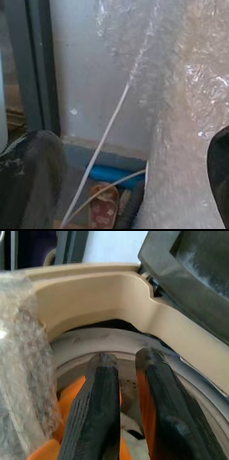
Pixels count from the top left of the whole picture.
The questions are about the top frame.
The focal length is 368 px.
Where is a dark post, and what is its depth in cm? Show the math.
Location: (26, 20)
Endpoints: (8, 25), (50, 19)
Size in pixels = √((50 − 8)² + (25 − 19)²) = 42 px
Actual size ≈ 9.2 cm
Depth = focal length × actual size ÷ size in pixels = 368 × 9.2 ÷ 42 = 80.6 cm
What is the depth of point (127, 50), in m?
0.201
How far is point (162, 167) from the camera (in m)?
0.222
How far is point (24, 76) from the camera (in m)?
0.883
